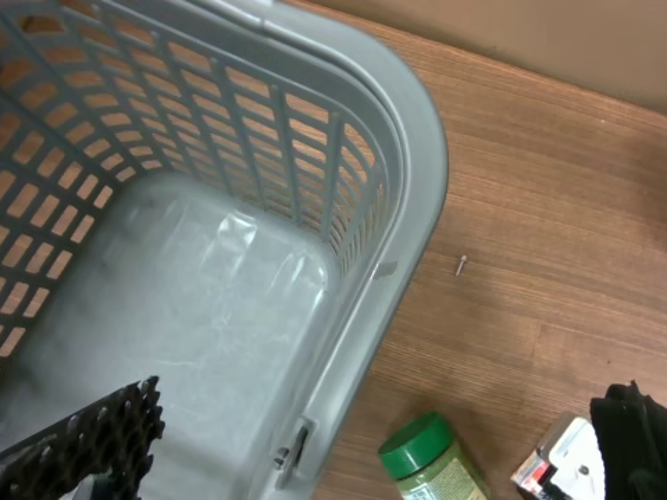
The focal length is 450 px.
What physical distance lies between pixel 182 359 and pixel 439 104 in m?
0.372

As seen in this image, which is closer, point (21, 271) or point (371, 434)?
point (21, 271)

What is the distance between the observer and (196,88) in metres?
0.280

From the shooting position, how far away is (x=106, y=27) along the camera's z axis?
26.5 cm

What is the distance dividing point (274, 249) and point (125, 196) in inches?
5.86

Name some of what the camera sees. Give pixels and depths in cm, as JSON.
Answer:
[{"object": "grey basket", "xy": [403, 153], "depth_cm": 18.8}]

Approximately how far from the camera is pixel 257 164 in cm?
34.9

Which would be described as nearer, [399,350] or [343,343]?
[343,343]

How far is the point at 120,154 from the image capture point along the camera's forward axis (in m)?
0.411

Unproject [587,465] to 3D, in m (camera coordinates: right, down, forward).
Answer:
(0.220, 0.188, 0.369)

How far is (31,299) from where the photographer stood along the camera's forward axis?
0.400 metres

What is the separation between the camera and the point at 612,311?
0.440 metres

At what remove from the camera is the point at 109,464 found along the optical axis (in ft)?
0.284

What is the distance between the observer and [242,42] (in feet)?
0.715

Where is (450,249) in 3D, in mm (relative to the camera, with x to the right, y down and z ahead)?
(122, -1, 459)

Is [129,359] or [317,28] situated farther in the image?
[129,359]

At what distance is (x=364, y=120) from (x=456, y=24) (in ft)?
1.148

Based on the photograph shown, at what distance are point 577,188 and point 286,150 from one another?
0.342 metres
